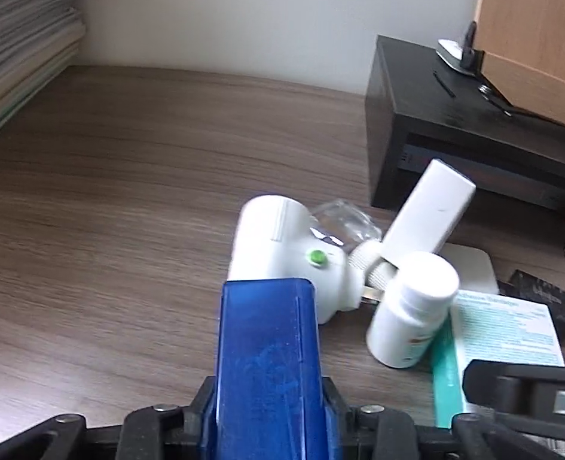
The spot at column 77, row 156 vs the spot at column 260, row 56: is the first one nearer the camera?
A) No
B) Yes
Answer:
B)
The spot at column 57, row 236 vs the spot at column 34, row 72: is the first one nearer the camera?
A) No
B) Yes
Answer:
B)
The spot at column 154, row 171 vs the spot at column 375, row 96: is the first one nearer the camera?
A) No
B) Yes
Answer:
B)
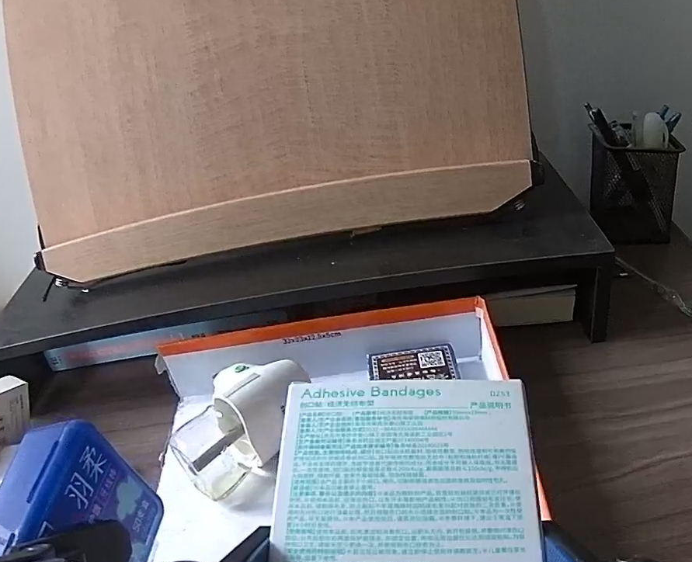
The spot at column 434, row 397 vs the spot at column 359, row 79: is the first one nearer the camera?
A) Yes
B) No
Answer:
A)
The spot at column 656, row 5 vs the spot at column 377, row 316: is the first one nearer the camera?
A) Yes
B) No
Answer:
B)
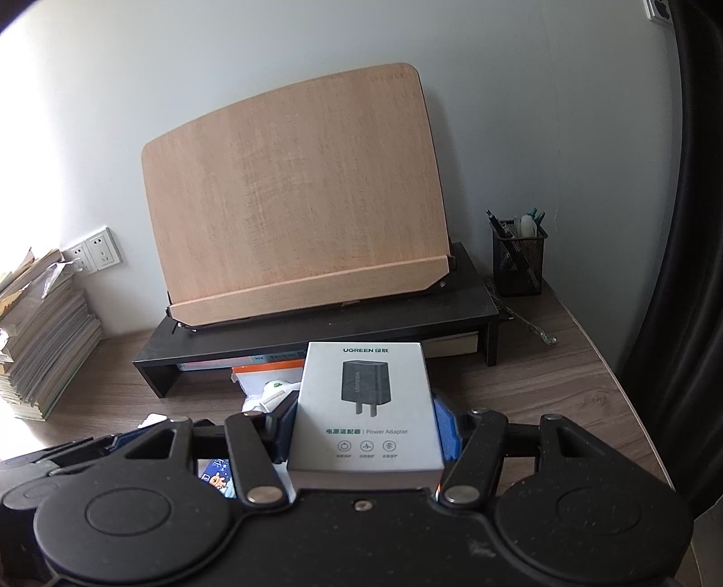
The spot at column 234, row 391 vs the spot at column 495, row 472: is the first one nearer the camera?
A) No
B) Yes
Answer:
A)
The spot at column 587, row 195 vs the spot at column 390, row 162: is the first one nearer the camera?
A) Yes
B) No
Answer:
B)
